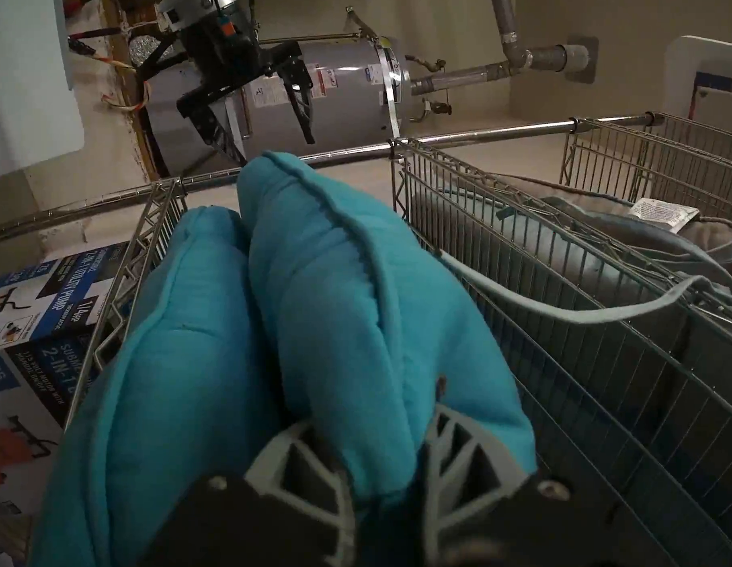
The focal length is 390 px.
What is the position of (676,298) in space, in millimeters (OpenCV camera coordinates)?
(194, 8, 219)

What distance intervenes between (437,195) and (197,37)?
1.158 ft

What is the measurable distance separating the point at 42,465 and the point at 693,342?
24.92 inches

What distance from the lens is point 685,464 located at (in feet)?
0.83

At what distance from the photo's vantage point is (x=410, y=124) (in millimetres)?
2590

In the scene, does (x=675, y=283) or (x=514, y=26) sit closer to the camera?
(x=675, y=283)

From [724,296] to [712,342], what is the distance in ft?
0.11

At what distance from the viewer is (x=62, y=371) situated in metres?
0.34

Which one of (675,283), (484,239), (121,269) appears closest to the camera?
(675,283)

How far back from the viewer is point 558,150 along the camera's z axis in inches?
89.45

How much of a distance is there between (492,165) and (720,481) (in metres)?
2.06

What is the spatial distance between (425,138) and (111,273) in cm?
48.8

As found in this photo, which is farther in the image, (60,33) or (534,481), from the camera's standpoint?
(60,33)

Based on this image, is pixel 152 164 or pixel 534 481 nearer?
pixel 534 481

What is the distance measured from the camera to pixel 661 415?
0.891 feet

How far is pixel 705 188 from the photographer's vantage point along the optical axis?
53.8 centimetres

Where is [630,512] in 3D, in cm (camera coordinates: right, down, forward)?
(25.0, 21.8, 31.7)

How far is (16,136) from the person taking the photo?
44.8cm

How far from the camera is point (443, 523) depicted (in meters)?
0.07

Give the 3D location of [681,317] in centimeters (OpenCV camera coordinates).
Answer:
(21.8, 2.2, 24.0)

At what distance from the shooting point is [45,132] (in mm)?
541

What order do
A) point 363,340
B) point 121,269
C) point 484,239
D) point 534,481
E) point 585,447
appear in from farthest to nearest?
point 484,239 > point 585,447 > point 121,269 > point 363,340 > point 534,481

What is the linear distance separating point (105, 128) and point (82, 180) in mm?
276
